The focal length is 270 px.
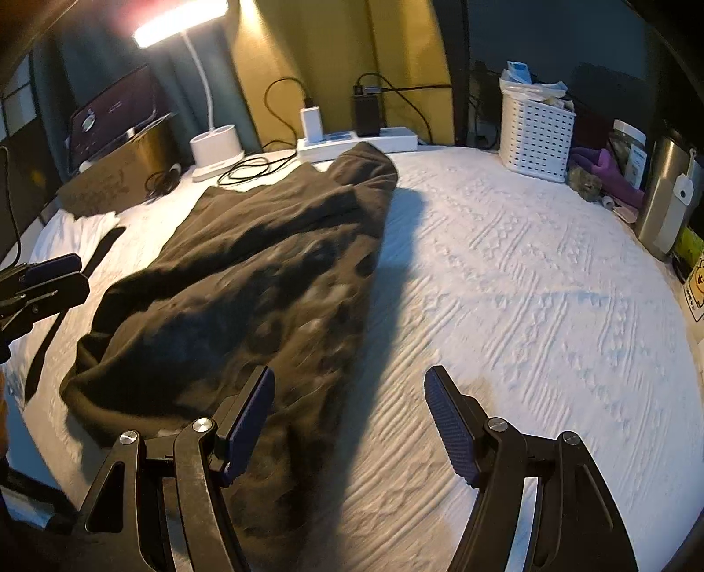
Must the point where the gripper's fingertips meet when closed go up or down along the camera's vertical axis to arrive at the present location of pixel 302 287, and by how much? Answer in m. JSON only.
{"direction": "up", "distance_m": 0.045}

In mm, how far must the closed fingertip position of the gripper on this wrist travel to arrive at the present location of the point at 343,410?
23

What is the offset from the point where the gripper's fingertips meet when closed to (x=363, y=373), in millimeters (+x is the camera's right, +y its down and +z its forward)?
(6, 4, 20)

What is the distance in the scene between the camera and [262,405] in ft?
0.31

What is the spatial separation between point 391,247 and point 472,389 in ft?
0.43

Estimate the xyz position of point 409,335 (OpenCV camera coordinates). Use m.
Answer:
(0.036, 0.020, 0.162)

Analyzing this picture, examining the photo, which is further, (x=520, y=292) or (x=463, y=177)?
(x=463, y=177)

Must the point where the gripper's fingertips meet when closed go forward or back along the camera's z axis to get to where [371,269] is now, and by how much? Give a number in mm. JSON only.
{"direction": "forward", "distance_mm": 43}

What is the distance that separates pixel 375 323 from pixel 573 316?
5.91 inches

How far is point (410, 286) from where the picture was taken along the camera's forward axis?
0.614ft

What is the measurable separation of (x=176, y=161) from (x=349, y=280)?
544 mm

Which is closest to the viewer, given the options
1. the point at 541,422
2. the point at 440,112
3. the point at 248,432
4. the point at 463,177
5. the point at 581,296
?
the point at 248,432

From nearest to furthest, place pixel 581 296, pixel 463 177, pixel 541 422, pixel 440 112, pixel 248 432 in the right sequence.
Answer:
pixel 248 432
pixel 541 422
pixel 581 296
pixel 463 177
pixel 440 112

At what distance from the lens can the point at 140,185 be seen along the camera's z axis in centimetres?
36.4

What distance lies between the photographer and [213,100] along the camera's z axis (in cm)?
34.6

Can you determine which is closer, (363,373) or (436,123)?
(363,373)

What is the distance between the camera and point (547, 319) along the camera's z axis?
0.498ft

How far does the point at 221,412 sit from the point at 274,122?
19.26 inches

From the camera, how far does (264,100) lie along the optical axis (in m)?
0.35

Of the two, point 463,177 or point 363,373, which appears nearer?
point 363,373

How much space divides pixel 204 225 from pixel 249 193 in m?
0.07

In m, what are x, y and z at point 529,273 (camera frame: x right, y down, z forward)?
(0.142, -0.022, 0.180)

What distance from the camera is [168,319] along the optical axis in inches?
5.44

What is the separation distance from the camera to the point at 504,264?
0.624 feet

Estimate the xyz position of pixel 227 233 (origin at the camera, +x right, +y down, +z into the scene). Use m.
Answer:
(-0.094, -0.052, 0.188)

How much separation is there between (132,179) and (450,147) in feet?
1.90

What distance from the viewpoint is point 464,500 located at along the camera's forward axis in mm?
95
